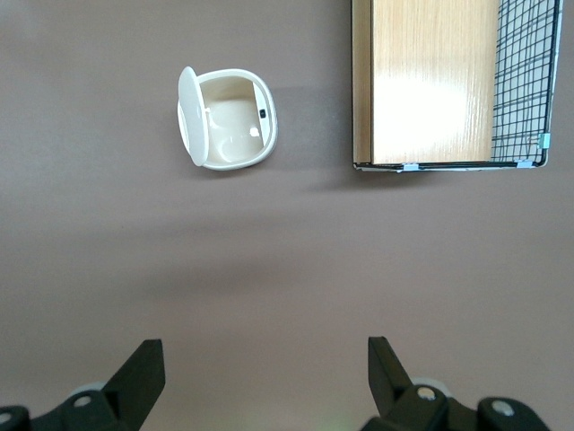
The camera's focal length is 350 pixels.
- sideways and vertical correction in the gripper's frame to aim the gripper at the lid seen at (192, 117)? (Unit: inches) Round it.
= left 5 / up 6
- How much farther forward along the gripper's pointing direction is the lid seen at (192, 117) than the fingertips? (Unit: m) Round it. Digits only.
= 0.31
